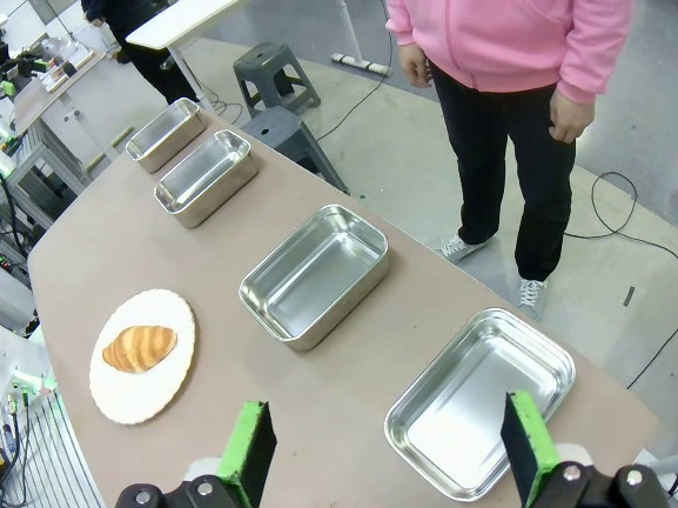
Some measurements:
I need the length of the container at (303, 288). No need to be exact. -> 19 cm.
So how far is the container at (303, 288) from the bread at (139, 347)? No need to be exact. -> 27 cm.
